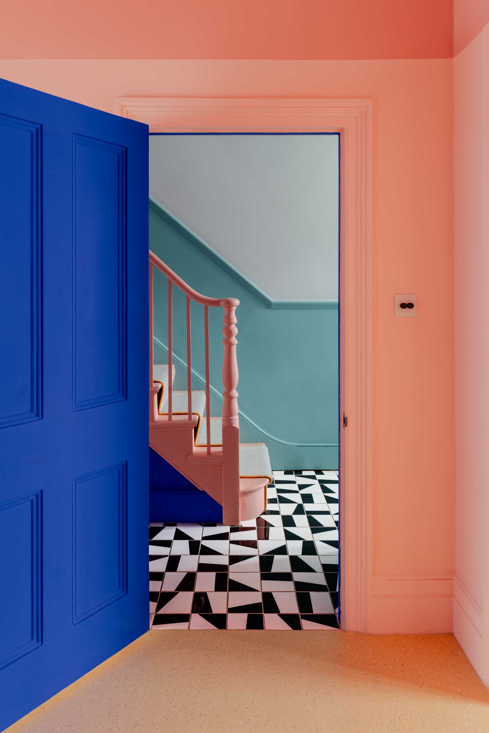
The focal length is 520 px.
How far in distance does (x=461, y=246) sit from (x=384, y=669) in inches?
67.0

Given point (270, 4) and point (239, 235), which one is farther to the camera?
point (239, 235)

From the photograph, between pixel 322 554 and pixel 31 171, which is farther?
pixel 322 554

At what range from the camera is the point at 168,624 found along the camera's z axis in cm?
231

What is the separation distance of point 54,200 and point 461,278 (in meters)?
1.60

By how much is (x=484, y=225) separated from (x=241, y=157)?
127 inches

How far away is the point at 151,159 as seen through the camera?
477cm

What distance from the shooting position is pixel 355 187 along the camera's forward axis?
2.16m

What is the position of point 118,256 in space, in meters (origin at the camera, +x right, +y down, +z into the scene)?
(-0.50, -0.43, 2.03)

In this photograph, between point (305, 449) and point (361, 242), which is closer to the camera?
point (361, 242)

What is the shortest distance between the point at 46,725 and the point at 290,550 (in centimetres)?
169

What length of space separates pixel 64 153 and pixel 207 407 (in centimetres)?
161

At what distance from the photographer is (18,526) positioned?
1.73 m

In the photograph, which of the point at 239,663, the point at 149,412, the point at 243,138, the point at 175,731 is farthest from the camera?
the point at 243,138

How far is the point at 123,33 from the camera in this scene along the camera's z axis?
2109mm

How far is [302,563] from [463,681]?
1120 mm

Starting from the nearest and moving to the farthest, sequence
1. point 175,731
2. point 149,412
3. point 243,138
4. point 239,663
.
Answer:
point 175,731 < point 239,663 < point 149,412 < point 243,138

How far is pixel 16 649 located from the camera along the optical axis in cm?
172

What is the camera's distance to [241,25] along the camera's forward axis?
6.95 ft

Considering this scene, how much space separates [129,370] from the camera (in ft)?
6.80

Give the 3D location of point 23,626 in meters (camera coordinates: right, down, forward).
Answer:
(-0.75, 0.88, 1.75)

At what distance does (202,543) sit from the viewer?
10.6 feet

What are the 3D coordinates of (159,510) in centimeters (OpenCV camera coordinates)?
(-59, 100, 358)
